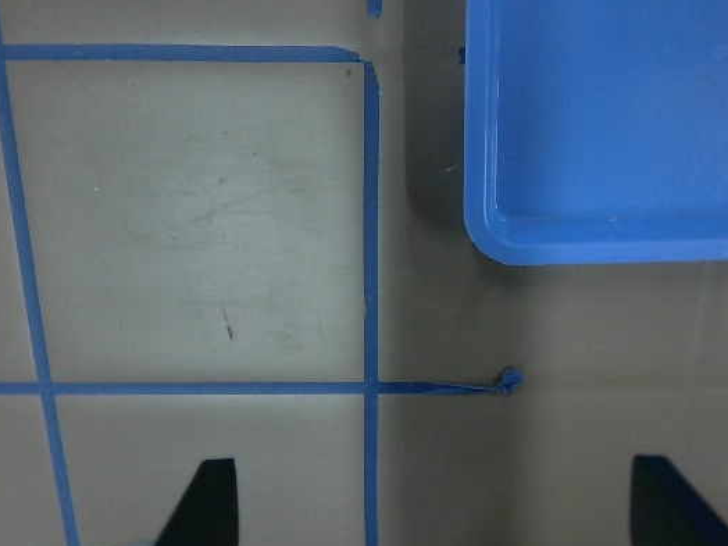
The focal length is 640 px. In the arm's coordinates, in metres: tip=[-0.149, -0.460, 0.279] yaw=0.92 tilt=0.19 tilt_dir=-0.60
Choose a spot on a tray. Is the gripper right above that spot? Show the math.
Tray: pixel (648, 32)
Spot straight below the gripper: (400, 194)
Gap right in the picture ≈ 0.157 m
Gap up in the picture ≈ 0.104 m
Picture right, in the arm's axes = (cos(yaw), sin(yaw)) = (cos(0.92), sin(0.92)) = (0.606, 0.796)
Picture up, in the arm's axes = (-sin(yaw), cos(yaw)) = (-0.796, 0.606)
Move = gap right × picture right + gap up × picture up = 0.157 × (0.606, 0.796) + 0.104 × (-0.796, 0.606) = (0.012, 0.188) m
Goal = tip + move = (-0.149, -0.460) + (0.012, 0.188) = (-0.137, -0.272) m
Length of the move = √(0.012² + 0.188²) = 0.188 m
Lined up (within 0.02 m)? 0.188 ≥ 0.02, so no
